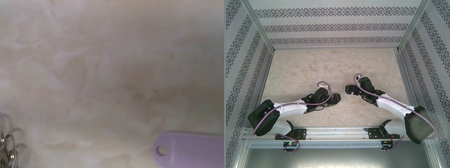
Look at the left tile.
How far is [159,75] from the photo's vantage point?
7.43 inches

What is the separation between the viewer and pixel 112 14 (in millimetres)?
208

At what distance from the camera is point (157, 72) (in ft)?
0.620

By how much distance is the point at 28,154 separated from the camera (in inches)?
8.08

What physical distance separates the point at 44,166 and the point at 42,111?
3.8cm

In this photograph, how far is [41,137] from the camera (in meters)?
0.205

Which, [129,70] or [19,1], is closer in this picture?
[129,70]

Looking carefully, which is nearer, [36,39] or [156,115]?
[156,115]

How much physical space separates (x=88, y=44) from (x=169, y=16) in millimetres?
59

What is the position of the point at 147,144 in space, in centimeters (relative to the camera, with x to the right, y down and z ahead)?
(2.1, 3.6, 18.2)

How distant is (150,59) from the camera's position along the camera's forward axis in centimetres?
19.3

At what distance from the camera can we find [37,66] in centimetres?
21.9

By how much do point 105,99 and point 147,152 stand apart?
43 millimetres

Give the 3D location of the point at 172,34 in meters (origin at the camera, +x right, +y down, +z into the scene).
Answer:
(0.039, -0.032, 0.192)

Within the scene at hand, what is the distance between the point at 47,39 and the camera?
22.1cm

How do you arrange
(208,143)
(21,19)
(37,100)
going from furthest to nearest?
(21,19) → (37,100) → (208,143)

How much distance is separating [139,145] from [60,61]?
0.268 ft

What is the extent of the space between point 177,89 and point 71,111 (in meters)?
0.072

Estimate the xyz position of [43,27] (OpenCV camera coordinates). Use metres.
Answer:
(-0.054, -0.045, 0.225)

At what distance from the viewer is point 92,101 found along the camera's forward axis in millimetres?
199

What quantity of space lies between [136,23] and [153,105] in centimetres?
5.8

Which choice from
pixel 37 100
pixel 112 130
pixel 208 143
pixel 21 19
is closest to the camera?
pixel 208 143
